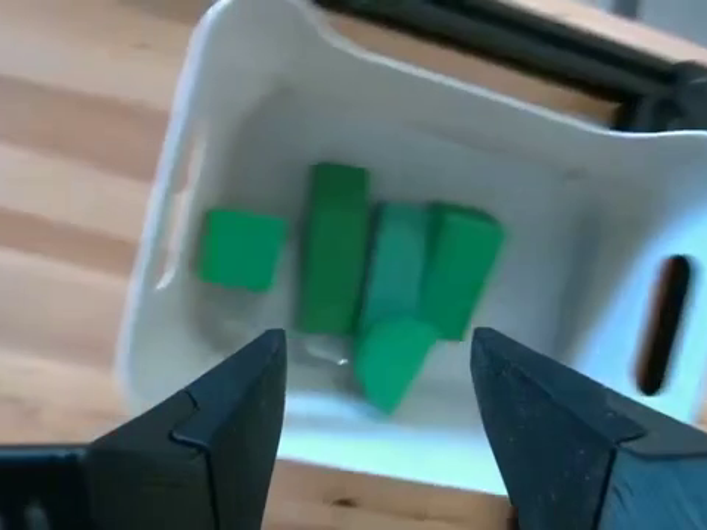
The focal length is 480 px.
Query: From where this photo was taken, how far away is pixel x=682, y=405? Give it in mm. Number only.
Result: 181
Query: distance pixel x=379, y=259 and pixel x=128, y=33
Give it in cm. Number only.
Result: 15.1
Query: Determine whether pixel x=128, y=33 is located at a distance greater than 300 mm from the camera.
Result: nope
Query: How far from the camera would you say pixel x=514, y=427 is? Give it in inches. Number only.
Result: 3.4
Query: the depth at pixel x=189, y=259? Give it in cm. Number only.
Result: 19.9
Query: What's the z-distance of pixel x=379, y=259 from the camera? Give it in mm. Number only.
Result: 218
